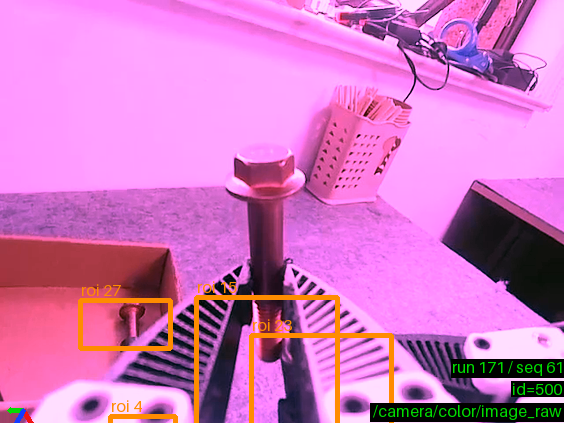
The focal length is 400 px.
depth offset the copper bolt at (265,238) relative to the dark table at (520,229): -821 millimetres.
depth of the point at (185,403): 73 millimetres.
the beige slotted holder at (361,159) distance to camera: 604 millimetres.
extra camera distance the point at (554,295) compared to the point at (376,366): 865 millimetres.
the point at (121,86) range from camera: 429 millimetres.
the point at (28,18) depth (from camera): 352 millimetres.
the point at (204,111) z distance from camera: 497 millimetres.
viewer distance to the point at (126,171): 493 millimetres.
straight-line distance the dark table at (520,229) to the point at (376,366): 1000 millimetres.
